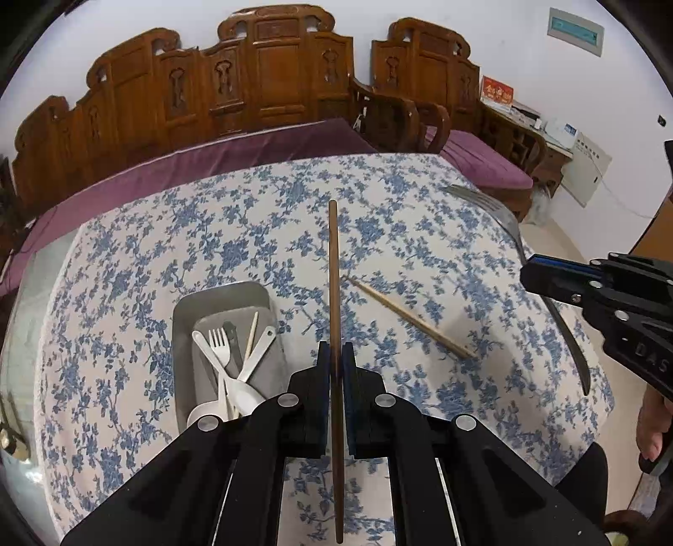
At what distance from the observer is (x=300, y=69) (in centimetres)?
85.2

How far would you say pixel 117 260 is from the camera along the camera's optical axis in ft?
1.221

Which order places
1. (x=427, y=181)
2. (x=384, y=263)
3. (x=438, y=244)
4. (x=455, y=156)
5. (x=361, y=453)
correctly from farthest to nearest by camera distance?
(x=455, y=156) > (x=427, y=181) > (x=438, y=244) > (x=384, y=263) > (x=361, y=453)

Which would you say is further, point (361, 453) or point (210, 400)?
point (210, 400)

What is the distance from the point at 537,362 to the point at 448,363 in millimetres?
170

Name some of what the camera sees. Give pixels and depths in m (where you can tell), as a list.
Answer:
- dark wooden chopstick [334,269]
- grey tray [184,311]: 0.284 m
- white fork [219,346]: 0.292 m
- blue-flowered white cloth [420,234]: 0.441 m

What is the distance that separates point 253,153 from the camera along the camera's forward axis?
32.81 inches

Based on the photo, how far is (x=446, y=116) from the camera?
0.649 metres

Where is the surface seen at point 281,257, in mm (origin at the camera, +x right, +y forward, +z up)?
(-84, 391, 43)

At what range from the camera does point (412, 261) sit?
401mm

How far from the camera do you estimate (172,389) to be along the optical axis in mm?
259

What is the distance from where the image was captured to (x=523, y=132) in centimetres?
89.1

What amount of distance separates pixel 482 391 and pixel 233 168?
35.77 inches

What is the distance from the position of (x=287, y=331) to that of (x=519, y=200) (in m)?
1.248

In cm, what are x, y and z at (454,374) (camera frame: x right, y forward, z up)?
(15.2, 29.4, -11.3)

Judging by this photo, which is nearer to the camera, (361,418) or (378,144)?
(361,418)

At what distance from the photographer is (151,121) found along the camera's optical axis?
771mm

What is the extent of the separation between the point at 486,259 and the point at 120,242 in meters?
0.733
